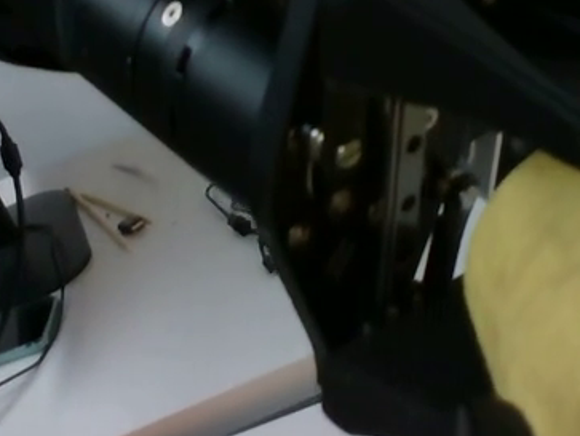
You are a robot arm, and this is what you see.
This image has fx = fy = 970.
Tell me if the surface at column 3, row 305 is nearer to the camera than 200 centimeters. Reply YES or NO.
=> YES
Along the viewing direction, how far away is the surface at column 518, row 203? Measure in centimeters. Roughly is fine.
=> Depth: 16 centimeters.
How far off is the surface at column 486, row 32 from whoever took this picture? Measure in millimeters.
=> 159 millimeters, roughly.
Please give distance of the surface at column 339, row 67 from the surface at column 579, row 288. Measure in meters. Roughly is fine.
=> Roughly 0.06 meters.
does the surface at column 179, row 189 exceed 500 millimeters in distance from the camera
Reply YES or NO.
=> YES
